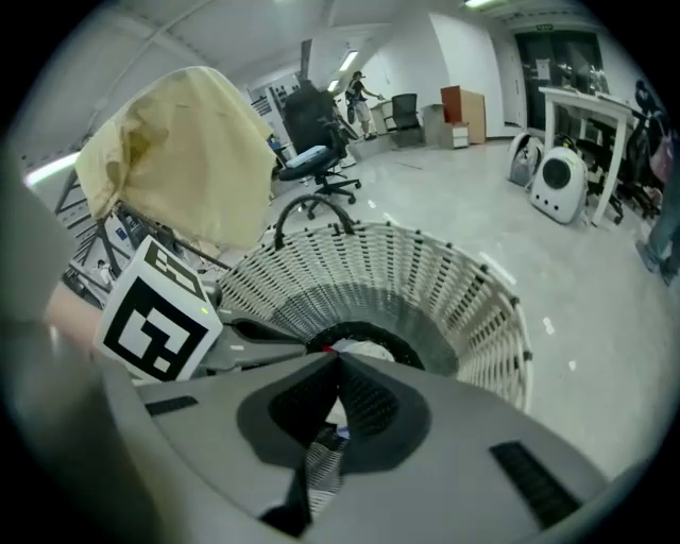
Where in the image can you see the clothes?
(369, 346)

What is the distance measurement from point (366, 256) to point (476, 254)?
63.8 centimetres

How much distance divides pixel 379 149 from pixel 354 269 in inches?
140.30

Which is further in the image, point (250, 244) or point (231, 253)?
point (231, 253)

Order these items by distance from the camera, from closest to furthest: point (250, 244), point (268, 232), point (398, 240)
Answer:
point (398, 240)
point (250, 244)
point (268, 232)

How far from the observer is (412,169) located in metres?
1.525

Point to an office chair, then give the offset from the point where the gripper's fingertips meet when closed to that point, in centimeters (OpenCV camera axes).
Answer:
[313, 159], offset (-22.3, -94.1, 96.5)

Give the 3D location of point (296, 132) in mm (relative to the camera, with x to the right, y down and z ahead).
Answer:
(-449, -1368, 1203)

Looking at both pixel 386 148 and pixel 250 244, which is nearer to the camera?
pixel 250 244

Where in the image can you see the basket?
(437, 287)

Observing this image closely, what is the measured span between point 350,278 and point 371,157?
3.306 m

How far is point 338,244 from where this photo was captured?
23.9 centimetres

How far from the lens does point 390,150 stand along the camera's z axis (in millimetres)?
2692

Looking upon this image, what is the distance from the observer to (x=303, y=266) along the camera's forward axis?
285 millimetres

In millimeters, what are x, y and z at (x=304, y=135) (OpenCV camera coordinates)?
(-373, -1320, 1211)

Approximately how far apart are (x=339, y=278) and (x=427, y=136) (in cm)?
329.2

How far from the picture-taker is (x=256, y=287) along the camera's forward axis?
27.7 cm

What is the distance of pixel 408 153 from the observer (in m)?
2.135

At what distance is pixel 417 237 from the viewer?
17.5 centimetres

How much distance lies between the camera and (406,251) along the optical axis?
19.8 cm
